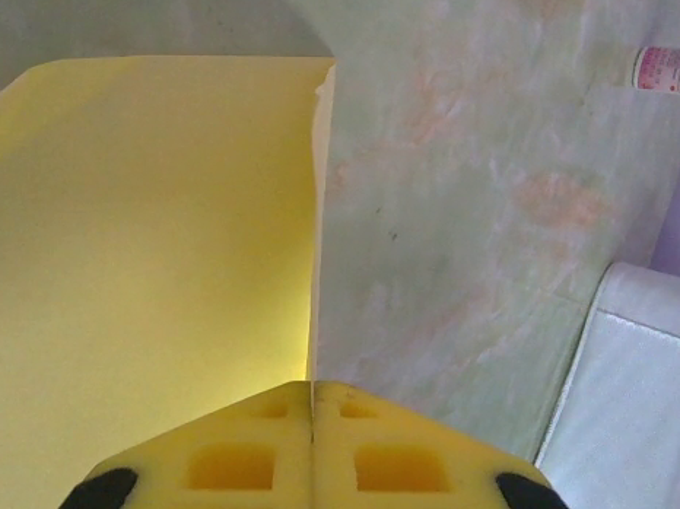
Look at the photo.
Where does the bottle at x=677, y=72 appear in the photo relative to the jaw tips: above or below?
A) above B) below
A
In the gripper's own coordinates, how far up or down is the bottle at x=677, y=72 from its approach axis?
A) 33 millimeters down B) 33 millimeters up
A
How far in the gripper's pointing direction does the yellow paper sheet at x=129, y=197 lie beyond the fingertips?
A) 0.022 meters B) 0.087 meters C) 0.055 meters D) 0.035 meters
D
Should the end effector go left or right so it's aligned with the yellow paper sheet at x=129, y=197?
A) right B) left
B
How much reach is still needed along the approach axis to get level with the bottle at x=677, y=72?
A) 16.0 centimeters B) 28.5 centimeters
B
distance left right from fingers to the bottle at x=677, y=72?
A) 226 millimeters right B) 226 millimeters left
A
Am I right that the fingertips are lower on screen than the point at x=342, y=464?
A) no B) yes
A
